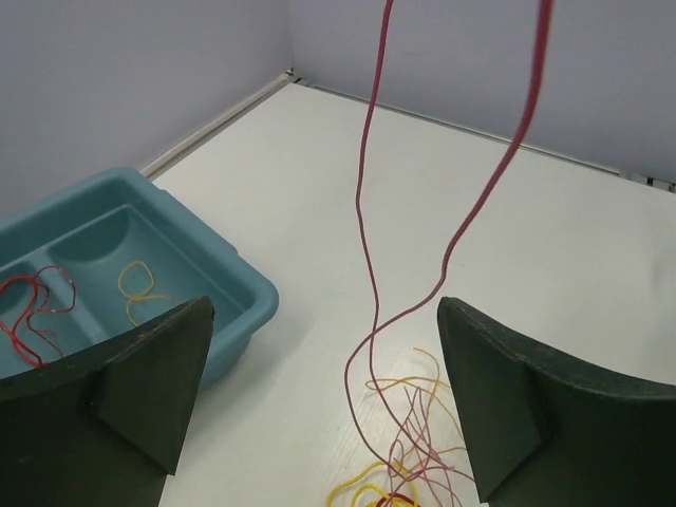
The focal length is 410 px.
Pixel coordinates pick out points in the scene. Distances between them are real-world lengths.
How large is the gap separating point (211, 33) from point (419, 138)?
38.0cm

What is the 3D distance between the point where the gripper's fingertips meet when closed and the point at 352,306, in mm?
322

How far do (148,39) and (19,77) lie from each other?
0.178 metres

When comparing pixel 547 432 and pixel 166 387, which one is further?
pixel 166 387

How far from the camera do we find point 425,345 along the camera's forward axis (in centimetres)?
43.5

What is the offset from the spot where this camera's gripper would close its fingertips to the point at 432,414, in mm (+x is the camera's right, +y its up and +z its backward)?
(92, -130, -238)

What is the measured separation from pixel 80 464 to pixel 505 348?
90mm

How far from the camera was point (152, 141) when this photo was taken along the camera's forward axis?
2.123ft

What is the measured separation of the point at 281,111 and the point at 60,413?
0.750 metres

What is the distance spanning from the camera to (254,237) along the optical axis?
543 mm

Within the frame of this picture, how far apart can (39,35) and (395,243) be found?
1.555ft

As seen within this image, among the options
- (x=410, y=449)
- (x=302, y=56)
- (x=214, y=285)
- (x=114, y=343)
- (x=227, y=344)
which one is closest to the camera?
(x=114, y=343)

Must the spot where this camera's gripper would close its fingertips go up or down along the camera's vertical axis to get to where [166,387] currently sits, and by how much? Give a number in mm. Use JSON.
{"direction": "down", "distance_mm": 18}

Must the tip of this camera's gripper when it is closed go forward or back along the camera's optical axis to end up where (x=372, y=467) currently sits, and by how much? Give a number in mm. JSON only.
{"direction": "forward", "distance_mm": 207}

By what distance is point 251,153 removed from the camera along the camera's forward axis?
0.669m

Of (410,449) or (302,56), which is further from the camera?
(302,56)

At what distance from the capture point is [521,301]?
473 millimetres

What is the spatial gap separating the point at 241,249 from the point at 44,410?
18.43 inches

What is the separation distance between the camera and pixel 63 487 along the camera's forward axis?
73mm

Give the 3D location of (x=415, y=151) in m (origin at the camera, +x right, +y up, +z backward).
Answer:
(0.121, 0.175, -0.670)

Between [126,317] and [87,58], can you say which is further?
[87,58]

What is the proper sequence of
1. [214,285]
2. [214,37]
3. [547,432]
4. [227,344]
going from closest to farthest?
[547,432]
[227,344]
[214,285]
[214,37]

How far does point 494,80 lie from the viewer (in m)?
0.693

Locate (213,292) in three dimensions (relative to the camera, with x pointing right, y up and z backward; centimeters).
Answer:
(-13.5, -3.5, -44.0)

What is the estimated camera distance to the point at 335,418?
385 mm

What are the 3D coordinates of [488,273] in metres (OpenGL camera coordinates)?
(0.179, -0.016, -0.501)

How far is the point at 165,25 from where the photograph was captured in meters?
0.586
